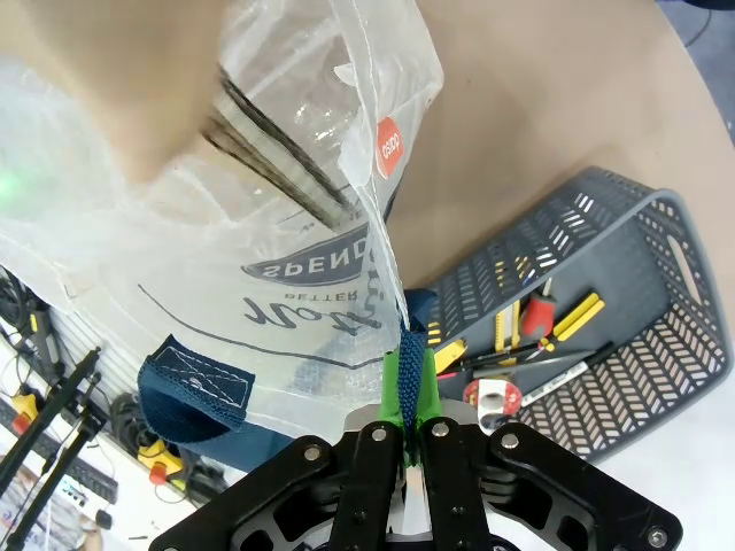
How far back from the lens is the spot at pixel (480,24)? Reply in plain English.
Answer: The z-distance from the camera to the spot at pixel (480,24) is 304mm.
Find out if the spot at pixel (610,512) is farther than 40mm from the camera
Answer yes or no.
Answer: yes
i need the depth for the spot at pixel (32,319)
Reply in plain English.
Answer: The distance between the lens and the spot at pixel (32,319) is 670mm.
distance camera the spot at pixel (587,493)
Reply in plain English.
Answer: The z-distance from the camera to the spot at pixel (587,493) is 75mm.
The spot at pixel (543,229) is how far from the camera? Reply in plain English.
Answer: The image puts the spot at pixel (543,229) at a depth of 325mm.
The spot at pixel (97,473) is how far from the spot at pixel (32,319)? Reply in plain English.
Answer: The spot at pixel (32,319) and the spot at pixel (97,473) sit about 454mm from each other.
What is the distance between the camera and the spot at pixel (180,514)? Reply in plain English.
Answer: The camera's distance to the spot at pixel (180,514) comes out to 863mm.
I want to know how far the spot at pixel (97,473) is from the camera. Reply in plain English.
Answer: From the viewpoint of this photo, the spot at pixel (97,473) is 844mm away.
